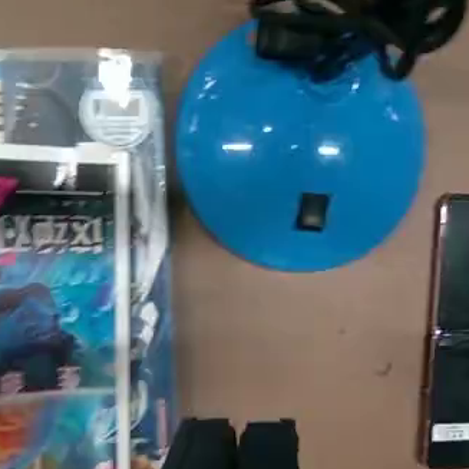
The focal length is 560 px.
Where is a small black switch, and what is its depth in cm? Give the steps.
Position in the image: (311, 217)
Endpoints: (309, 230), (315, 194)
Apparent size = √((315 - 309)² + (230 - 194)²) = 36 px
Real size ≈ 1.8 cm
Depth = focal length · real size / apparent size = 560 · 1.8 / 36 = 28.0 cm
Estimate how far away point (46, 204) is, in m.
0.27
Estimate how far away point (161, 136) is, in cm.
28.5
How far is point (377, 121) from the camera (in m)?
0.30
